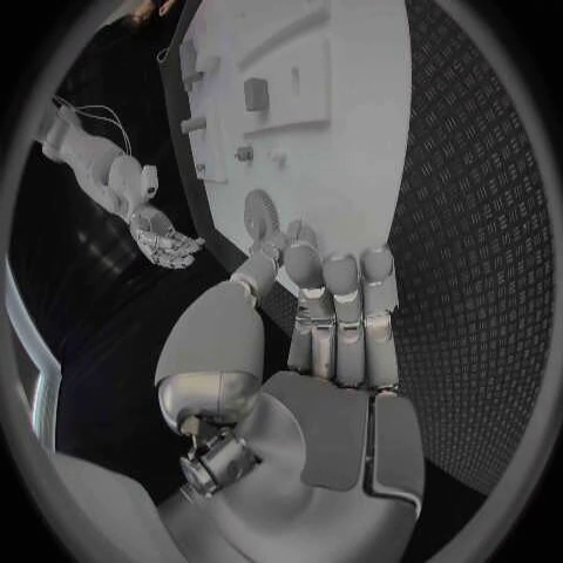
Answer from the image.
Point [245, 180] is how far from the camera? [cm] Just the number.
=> 19.1
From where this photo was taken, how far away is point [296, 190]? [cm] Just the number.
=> 14.0
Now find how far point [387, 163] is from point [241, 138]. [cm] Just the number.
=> 16.4
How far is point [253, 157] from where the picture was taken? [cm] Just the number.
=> 16.0
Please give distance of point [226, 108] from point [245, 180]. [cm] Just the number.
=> 8.4
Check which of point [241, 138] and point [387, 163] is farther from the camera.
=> point [241, 138]
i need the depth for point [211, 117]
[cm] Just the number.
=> 16.8
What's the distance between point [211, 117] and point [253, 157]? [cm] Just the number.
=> 10.2
